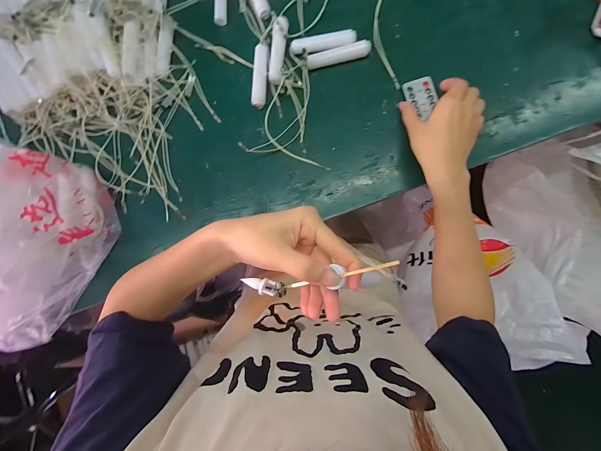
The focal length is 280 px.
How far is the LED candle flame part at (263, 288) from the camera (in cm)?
24.2
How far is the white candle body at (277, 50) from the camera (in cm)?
39.0
